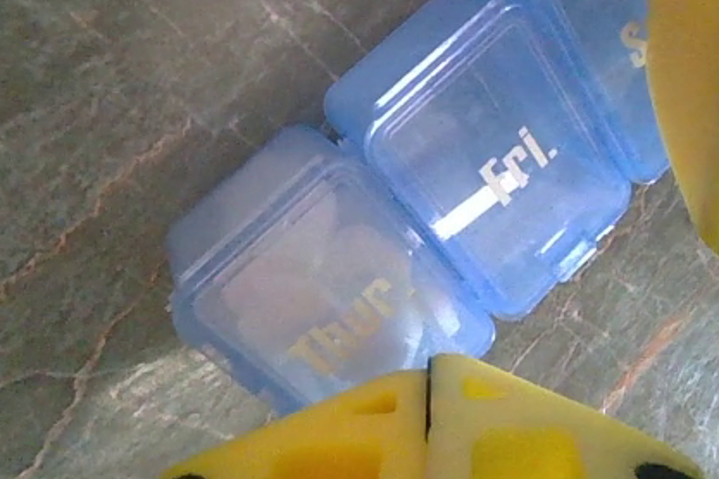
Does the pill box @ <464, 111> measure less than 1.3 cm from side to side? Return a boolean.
false
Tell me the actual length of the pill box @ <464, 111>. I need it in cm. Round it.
4 cm
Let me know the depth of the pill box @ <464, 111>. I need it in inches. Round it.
3 in
